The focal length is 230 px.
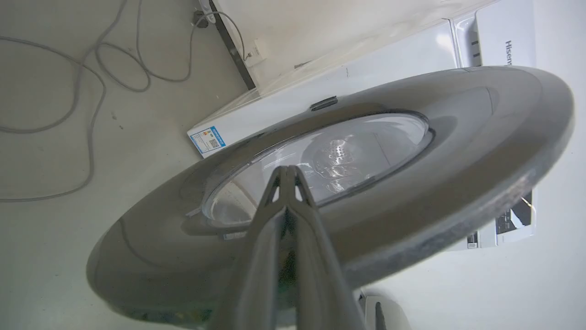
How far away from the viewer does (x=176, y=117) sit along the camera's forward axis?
0.700 metres

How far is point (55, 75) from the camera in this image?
45.6 centimetres

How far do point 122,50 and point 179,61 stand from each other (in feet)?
0.604

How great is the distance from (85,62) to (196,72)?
34.4 centimetres

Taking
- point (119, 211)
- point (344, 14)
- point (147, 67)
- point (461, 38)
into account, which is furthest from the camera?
point (344, 14)

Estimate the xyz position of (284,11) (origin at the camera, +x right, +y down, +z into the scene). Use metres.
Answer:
(-0.022, -0.619, 0.920)

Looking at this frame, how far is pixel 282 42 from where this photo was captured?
963 millimetres

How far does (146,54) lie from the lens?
654 mm

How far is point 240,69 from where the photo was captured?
1047 mm

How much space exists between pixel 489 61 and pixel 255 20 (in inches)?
34.92

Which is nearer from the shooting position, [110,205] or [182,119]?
[110,205]

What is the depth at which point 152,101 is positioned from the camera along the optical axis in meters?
0.643

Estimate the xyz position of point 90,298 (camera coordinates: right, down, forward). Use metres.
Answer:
(-0.410, 0.284, 0.436)

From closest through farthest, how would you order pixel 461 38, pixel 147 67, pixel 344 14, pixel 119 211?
pixel 461 38
pixel 119 211
pixel 147 67
pixel 344 14

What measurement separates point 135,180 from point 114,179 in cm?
4.7

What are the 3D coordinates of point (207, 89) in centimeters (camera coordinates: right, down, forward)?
(-31.3, -26.7, 84.1)

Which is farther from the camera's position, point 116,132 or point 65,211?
point 116,132

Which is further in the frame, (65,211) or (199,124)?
(199,124)

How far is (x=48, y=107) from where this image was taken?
1.435 ft

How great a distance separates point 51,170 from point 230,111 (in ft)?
1.355

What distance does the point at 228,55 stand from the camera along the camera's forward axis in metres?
0.994

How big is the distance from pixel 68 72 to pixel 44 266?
0.409 metres

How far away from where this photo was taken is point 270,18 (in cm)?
94.8
